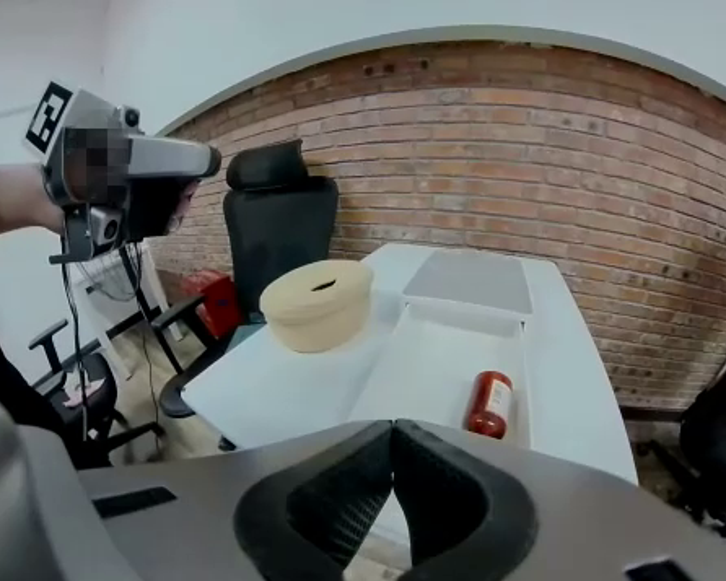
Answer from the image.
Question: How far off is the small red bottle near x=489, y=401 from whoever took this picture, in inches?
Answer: 8.5 inches.

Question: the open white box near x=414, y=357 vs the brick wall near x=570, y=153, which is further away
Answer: The brick wall.

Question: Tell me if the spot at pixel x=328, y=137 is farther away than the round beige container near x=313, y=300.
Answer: Yes.

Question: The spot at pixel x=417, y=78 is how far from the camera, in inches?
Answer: 26.2 inches.

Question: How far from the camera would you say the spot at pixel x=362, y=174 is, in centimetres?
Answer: 89.6 centimetres.

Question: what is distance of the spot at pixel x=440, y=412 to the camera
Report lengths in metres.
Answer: 0.259 metres.

